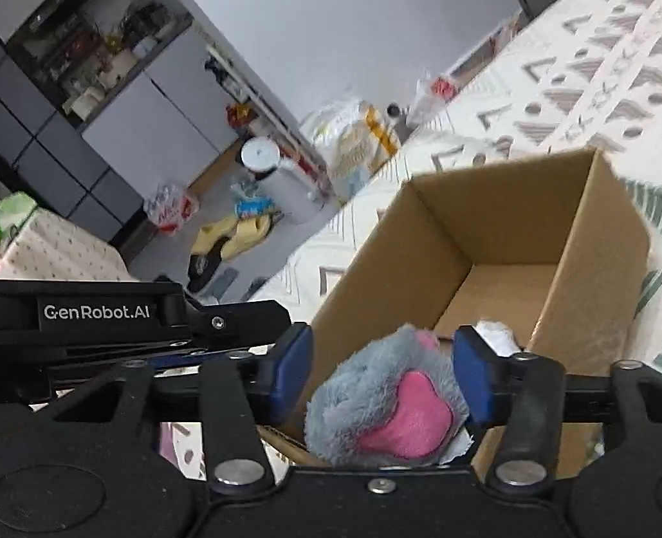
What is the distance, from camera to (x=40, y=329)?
11.5 centimetres

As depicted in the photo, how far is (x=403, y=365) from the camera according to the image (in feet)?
0.799

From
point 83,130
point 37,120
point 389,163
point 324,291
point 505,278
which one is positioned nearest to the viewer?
point 505,278

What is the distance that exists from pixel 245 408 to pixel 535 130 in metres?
0.416

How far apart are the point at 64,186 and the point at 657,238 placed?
3.177m

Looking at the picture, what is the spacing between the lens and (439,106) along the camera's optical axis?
131.9 cm

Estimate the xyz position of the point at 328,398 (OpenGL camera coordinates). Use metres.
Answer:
(-0.002, -0.073, -0.265)

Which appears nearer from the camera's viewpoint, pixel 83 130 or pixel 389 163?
pixel 389 163

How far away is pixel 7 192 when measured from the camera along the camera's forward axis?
2.592 metres

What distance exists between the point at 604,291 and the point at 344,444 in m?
0.144

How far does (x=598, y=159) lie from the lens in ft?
0.666

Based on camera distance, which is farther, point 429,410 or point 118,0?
point 118,0

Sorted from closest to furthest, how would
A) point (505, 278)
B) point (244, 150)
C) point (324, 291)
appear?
point (505, 278), point (324, 291), point (244, 150)

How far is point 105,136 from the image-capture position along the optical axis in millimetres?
2272

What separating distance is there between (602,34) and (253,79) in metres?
1.107

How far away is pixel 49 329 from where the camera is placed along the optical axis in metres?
0.117

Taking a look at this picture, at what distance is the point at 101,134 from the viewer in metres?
2.260

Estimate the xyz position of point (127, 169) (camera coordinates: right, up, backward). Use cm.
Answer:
(-110.8, 50.6, -238.7)

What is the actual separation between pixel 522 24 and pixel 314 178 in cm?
88.3

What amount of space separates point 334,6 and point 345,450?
133.1 cm

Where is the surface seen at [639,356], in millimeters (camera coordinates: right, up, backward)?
(165, -52, -220)

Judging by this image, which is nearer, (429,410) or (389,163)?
(429,410)

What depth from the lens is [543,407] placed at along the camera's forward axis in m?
0.073
